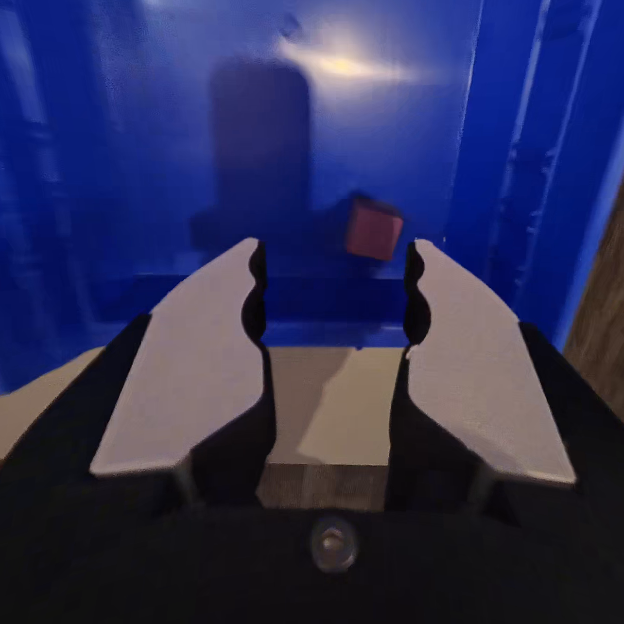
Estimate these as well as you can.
- Compute the norm of the vector from the blue box near (x=172, y=59) to point (x=274, y=320). (in mm)
- about 137 mm
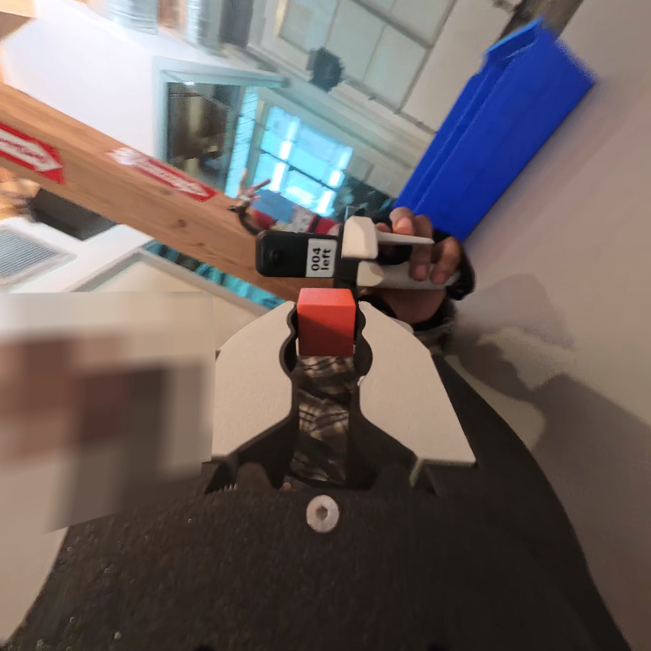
- Compute the norm of the vector from the red cube near (x=324, y=326) to the blue box near (x=493, y=148). (in mm)
- about 416 mm
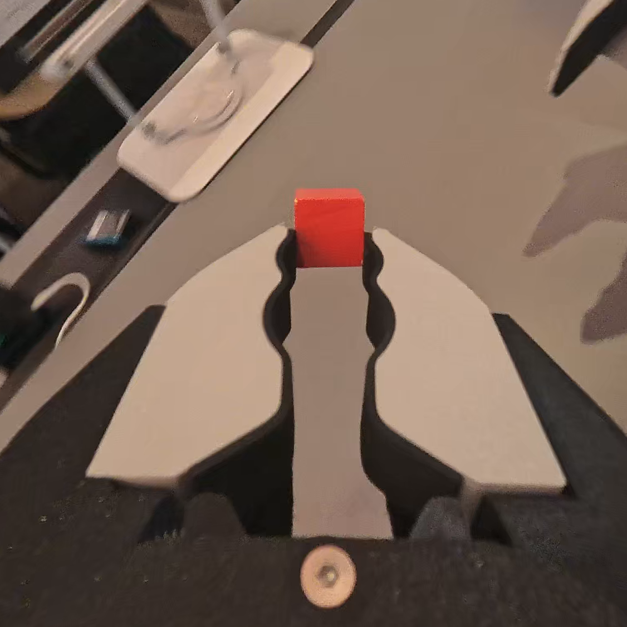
- Compute the norm of the vector from the grey table near (x=464, y=103) to the red cube near (x=329, y=226). (in mm)
- about 329 mm
